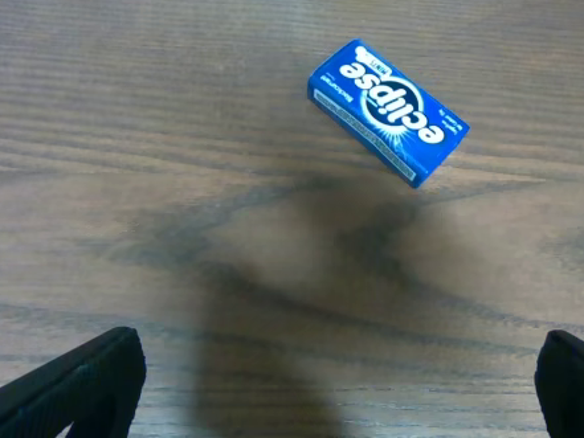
Q1. In the photo, does the blue Eclipse gum box seen at [389, 110] appear to the left of the hand?
A1. No

Q2. What is the remaining forward travel for the fingers to reach the blue Eclipse gum box seen at [389, 110] (m)? Reply in plain English.
A2. Measured along the approach axis, the fingertips are short of the blue Eclipse gum box seen at [389, 110] by 0.136 m.

Q3. From the hand camera, give the blue Eclipse gum box seen at [389, 110]'s vertical offset from the gripper centerline. Answer in m. Reply in plain English.
A3. The vertical component of the blue Eclipse gum box seen at [389, 110]'s offset from the gripper axis, in the wrist image, is 0.020 m up.

